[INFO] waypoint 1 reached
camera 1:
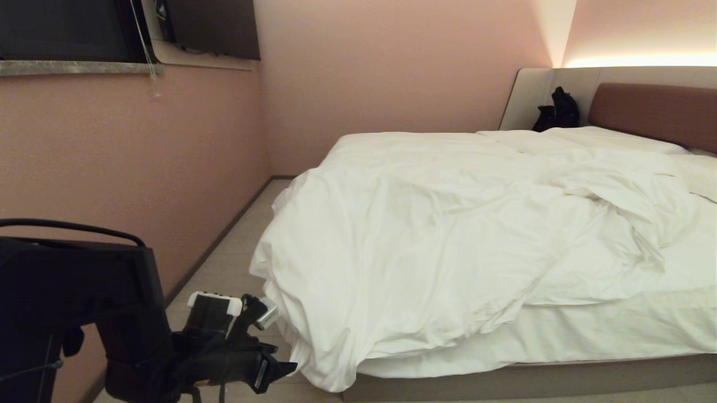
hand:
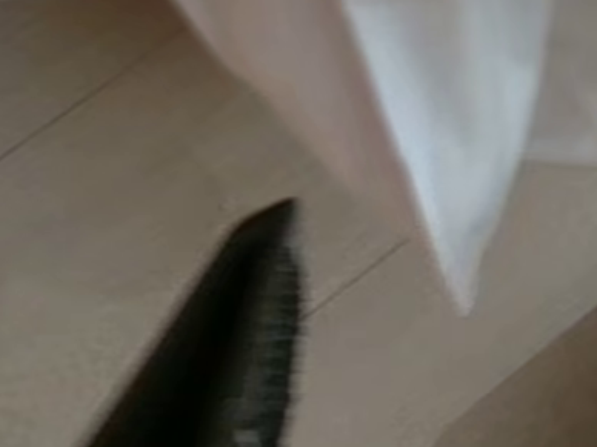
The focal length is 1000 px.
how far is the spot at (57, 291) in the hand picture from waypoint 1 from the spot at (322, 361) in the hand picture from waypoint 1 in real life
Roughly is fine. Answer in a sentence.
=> They're about 0.16m apart.
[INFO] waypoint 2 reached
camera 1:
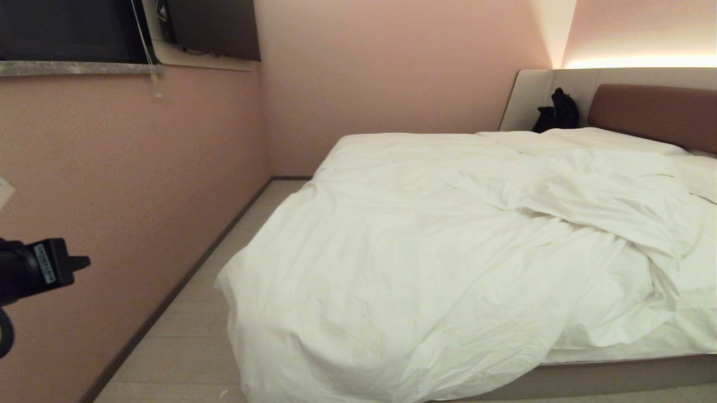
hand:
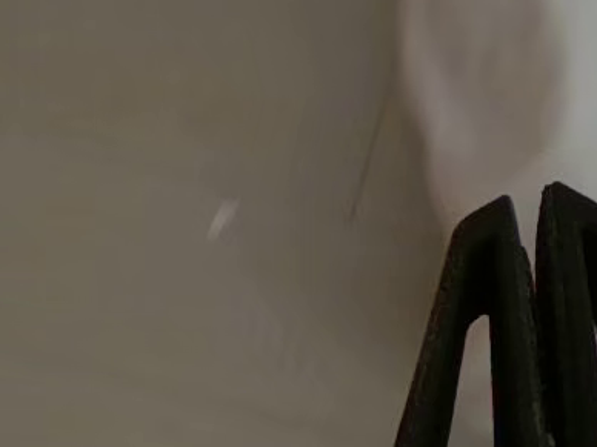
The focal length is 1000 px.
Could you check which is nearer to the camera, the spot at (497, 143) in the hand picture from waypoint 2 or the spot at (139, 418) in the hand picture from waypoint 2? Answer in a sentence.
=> The spot at (497, 143) in the hand picture from waypoint 2 is in front.
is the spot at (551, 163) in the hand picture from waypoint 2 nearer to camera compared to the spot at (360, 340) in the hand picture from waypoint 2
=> yes
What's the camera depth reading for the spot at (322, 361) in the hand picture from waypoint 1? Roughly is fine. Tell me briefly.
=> Close to 0.61m.
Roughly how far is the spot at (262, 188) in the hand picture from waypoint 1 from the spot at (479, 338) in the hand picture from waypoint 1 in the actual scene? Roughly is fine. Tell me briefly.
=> approx 0.16m
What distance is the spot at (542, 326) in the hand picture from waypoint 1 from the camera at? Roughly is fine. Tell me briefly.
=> 0.61m or so.
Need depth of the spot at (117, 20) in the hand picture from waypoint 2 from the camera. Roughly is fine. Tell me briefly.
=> Somewhere near 0.99m.
